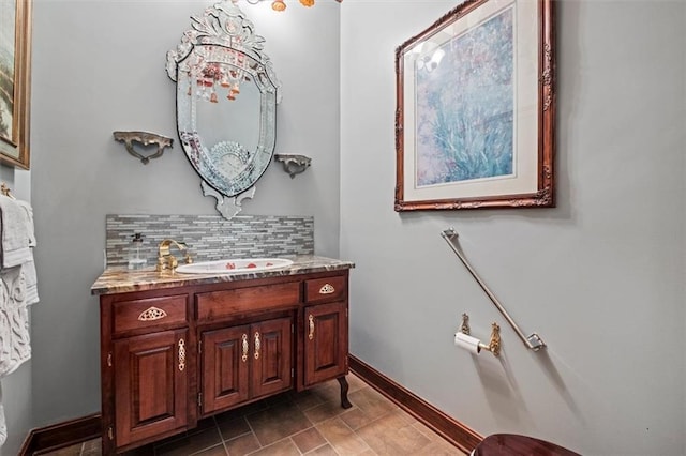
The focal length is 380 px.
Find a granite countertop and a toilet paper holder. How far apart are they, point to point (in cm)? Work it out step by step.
Granite countertop: at (176, 278), depth ≈ 157.5 cm
Toilet paper holder: at (493, 336), depth ≈ 159.6 cm
Difference in the image plane ≈ 136.4 cm
Depth difference = 159.6 − 157.5 = 2.1 cm
Total distance = √(difference in the image plane² + depth difference²) = √(136.4² + 2.1²) = 136.4 cm
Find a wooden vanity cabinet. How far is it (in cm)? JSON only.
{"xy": [144, 367], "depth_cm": 150.8}
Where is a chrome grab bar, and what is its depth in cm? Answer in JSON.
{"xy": [526, 340], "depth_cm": 148.2}
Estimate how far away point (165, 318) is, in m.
1.550
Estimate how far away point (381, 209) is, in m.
2.241
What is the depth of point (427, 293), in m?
1.932
